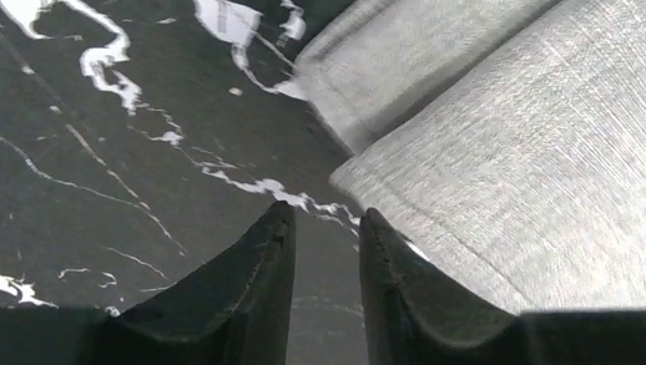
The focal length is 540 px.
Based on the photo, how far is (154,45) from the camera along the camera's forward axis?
163 mm

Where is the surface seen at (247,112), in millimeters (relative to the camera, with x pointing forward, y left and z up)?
(173, 24, 23)

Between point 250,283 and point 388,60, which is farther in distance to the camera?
point 388,60

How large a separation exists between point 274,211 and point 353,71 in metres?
0.048

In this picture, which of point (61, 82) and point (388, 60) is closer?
point (388, 60)

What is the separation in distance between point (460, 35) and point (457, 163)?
39 mm

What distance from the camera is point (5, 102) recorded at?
17.6 centimetres

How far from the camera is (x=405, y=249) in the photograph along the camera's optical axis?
106 millimetres

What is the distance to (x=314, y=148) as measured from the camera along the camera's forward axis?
0.589 feet

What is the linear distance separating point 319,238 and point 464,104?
77 millimetres

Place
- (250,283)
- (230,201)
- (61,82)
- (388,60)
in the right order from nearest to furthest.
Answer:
1. (250,283)
2. (388,60)
3. (61,82)
4. (230,201)

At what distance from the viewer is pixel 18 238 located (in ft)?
0.675

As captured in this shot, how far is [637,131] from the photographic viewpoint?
16.3cm

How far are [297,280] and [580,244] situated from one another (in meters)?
0.105

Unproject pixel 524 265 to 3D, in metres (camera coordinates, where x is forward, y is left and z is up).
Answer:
(0.195, -0.073, -0.030)

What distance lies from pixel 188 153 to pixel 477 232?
0.101m

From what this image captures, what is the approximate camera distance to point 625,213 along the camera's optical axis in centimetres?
18.5

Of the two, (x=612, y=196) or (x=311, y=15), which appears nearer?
(x=311, y=15)

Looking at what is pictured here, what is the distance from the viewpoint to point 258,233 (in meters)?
0.118

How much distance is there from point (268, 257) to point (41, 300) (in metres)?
0.160

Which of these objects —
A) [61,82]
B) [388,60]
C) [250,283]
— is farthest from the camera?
[61,82]

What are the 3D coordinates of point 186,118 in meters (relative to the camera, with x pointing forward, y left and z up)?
(0.176, 0.044, 0.021)

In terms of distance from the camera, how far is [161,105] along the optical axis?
0.569ft
